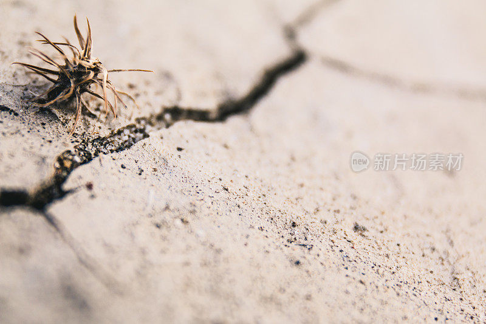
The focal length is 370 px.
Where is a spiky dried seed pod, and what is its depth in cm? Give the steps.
Location: (75, 75)
Endpoints: (30, 52), (136, 106)
Size in the image = √((136 - 30)² + (106 - 52)²) = 119 px
True size ≈ 2.1 cm
Distance from the camera = focal length · true size / size in the image = 370 · 2.1 / 119 = 6.5 cm
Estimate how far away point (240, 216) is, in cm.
6.2
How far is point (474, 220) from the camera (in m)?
0.08
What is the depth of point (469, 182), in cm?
8.5
